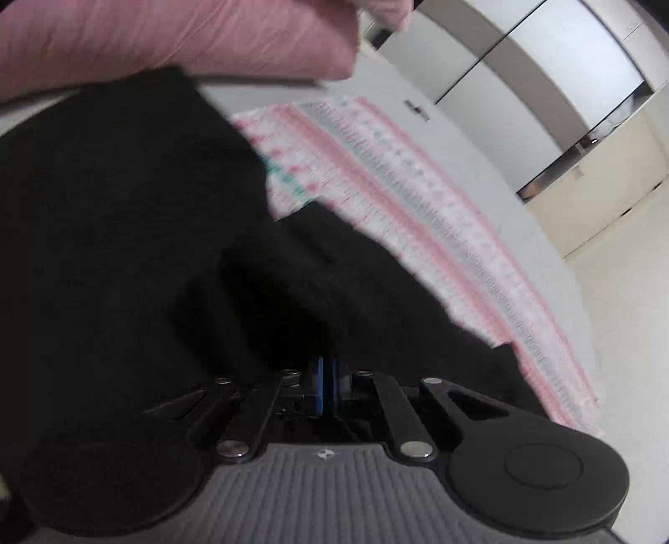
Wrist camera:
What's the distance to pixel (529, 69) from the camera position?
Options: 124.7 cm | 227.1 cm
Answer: 124.7 cm
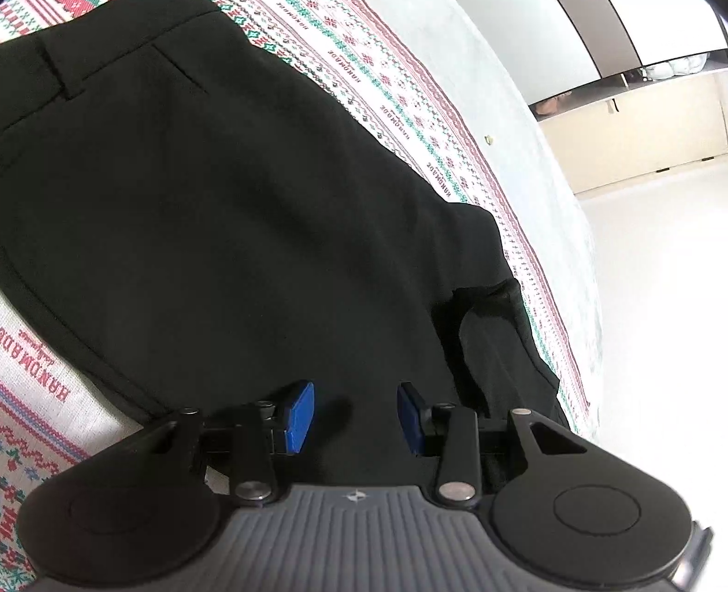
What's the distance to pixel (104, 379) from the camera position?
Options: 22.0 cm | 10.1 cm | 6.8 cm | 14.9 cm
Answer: 10.1 cm
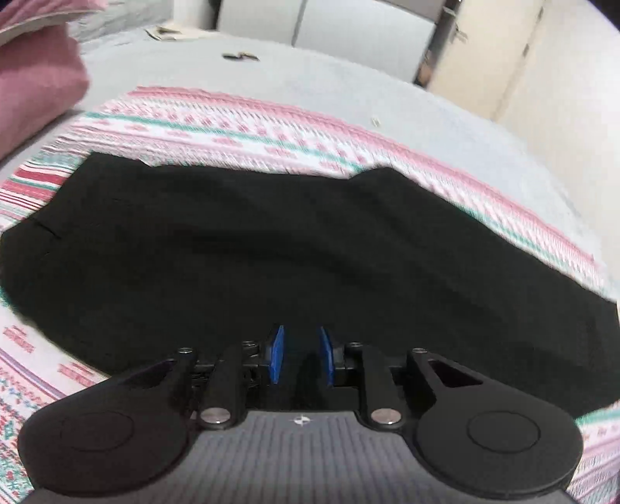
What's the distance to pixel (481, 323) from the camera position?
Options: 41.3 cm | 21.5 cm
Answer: 21.5 cm
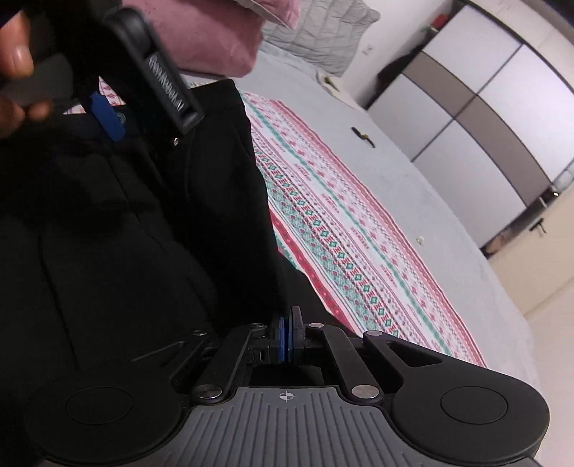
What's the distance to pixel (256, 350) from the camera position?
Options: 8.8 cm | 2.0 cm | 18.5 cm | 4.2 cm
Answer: 8.8 cm
